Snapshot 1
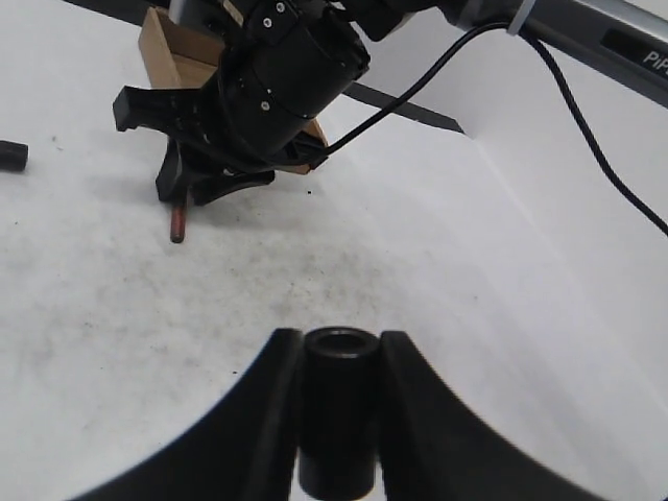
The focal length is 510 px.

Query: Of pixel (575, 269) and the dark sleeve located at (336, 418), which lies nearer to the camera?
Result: Of pixel (575, 269) and the dark sleeve located at (336, 418), the one in front from the camera's view is the dark sleeve located at (336, 418).
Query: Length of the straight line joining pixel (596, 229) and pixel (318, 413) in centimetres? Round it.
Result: The distance from pixel (596, 229) to pixel (318, 413) is 76 centimetres.
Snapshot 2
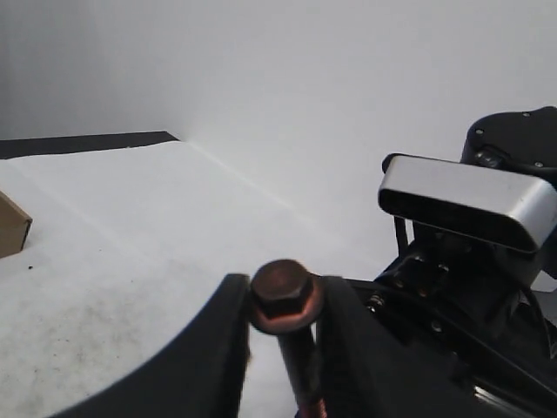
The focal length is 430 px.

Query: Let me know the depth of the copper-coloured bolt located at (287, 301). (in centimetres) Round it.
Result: As far as I can tell, the copper-coloured bolt located at (287, 301) is 10 centimetres from the camera.
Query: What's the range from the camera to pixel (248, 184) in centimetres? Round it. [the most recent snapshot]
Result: The camera depth at pixel (248, 184) is 84 centimetres.
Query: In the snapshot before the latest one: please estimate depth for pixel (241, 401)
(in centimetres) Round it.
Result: The camera sees pixel (241, 401) at a depth of 8 centimetres.
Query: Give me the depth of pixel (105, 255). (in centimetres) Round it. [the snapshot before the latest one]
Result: The estimated depth of pixel (105, 255) from the camera is 33 centimetres.
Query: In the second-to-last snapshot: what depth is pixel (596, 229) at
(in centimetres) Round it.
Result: The estimated depth of pixel (596, 229) from the camera is 76 centimetres.
